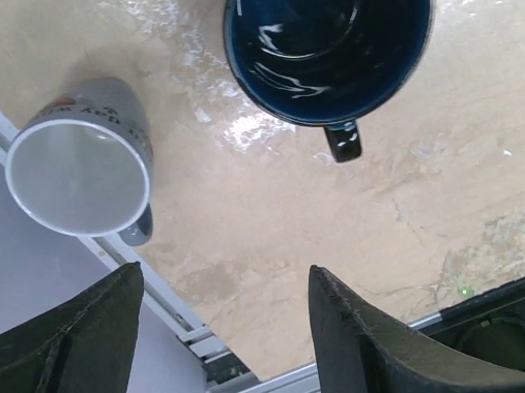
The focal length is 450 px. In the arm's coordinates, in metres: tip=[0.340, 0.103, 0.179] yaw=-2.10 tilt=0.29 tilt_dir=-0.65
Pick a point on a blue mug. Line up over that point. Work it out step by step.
Blue mug: pixel (328, 22)
Spot straight below the gripper: (226, 101)
Error right in the picture ≈ 0.062 m
Error up in the picture ≈ 0.051 m
Picture right, in the arm's axes = (cos(yaw), sin(yaw)) = (cos(-2.10), sin(-2.10)) = (-0.505, -0.863)
Picture up, in the arm's axes = (-sin(yaw), cos(yaw)) = (0.863, -0.505)
Move = error right * picture right + error up * picture up = 0.062 * (-0.505, -0.863) + 0.051 * (0.863, -0.505) = (0.013, -0.079) m
New position = tip + move = (0.340, 0.103) + (0.013, -0.079) = (0.353, 0.024) m
Distance to move = sqrt(0.013^2 + (-0.079)^2) = 0.080 m
Lined up already (within 0.02 m)? 0.080 >= 0.02, so no
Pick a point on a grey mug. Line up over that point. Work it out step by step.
Grey mug: pixel (81, 169)
Spot straight below the gripper: (226, 101)
Error right in the picture ≈ -0.078 m
Error up in the picture ≈ -0.015 m
Picture right, in the arm's axes = (cos(yaw), sin(yaw)) = (cos(-2.10), sin(-2.10)) = (-0.505, -0.863)
Picture up, in the arm's axes = (-sin(yaw), cos(yaw)) = (0.863, -0.505)
Move = error right * picture right + error up * picture up = -0.078 * (-0.505, -0.863) + (-0.015) * (0.863, -0.505) = (0.026, 0.075) m
New position = tip + move = (0.340, 0.103) + (0.026, 0.075) = (0.366, 0.178) m
Distance to move = sqrt(0.026^2 + 0.075^2) = 0.079 m
Lined up already (within 0.02 m)? 0.079 >= 0.02, so no
